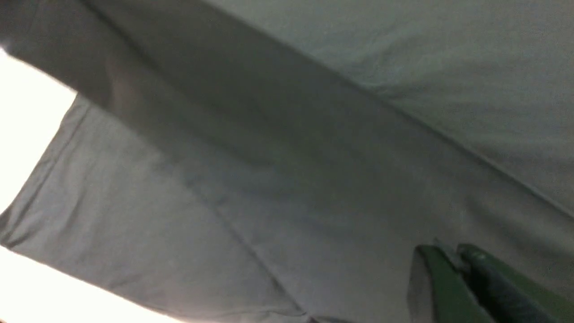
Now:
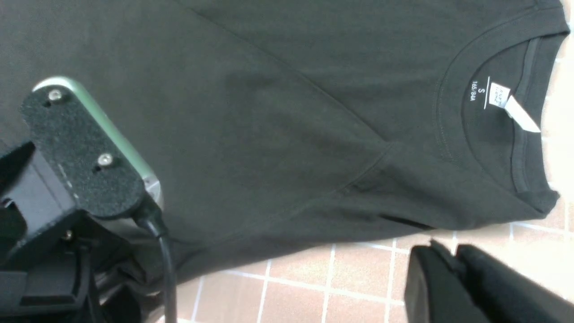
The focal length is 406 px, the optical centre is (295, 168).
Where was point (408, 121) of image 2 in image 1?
out of view
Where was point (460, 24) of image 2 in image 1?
out of view
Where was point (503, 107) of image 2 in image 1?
out of view
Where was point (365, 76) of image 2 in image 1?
out of view
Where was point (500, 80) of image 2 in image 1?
out of view
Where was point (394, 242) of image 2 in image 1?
out of view
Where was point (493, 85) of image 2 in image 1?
out of view
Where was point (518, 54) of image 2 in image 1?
out of view
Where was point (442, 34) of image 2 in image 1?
out of view
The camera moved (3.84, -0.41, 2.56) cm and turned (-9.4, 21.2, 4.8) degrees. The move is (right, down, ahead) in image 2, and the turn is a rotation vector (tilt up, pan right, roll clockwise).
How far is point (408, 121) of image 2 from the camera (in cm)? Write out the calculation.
In image 1: out of view, so can't triangulate
Depth: about 34.0 cm
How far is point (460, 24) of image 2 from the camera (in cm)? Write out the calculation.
In image 1: out of view, so can't triangulate
Depth: about 36.4 cm
